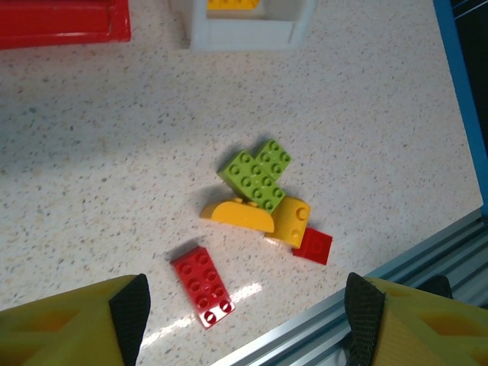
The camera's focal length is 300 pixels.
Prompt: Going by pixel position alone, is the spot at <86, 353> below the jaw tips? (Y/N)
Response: Y

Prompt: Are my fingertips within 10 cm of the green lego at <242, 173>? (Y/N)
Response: N

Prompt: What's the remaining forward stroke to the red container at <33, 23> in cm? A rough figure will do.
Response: 16

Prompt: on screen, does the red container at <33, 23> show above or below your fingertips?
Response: above

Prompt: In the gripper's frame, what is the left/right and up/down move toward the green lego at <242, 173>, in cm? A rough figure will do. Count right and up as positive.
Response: [-1, -5]

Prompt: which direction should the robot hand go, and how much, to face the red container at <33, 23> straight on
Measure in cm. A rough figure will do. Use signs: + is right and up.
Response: [-15, +8]

